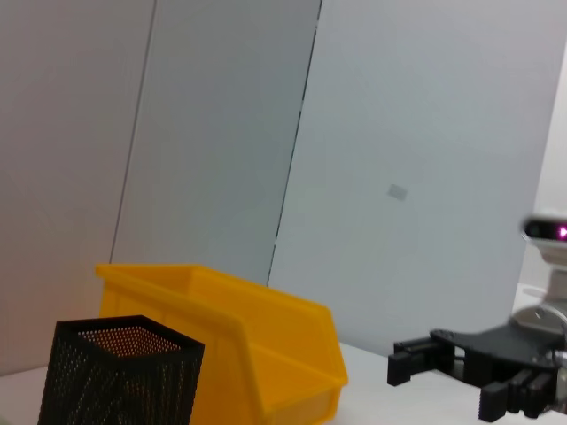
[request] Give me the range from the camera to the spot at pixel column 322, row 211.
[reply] 37.8 in
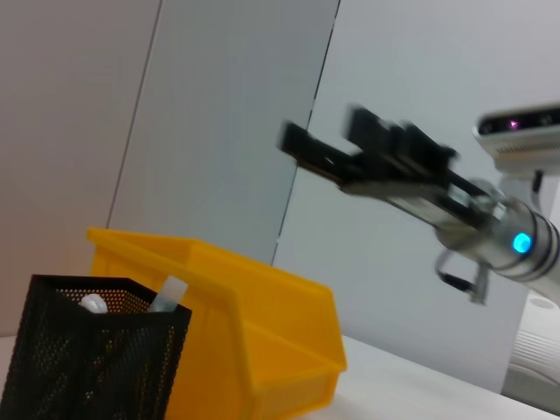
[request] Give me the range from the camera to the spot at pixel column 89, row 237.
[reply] 19.0 in
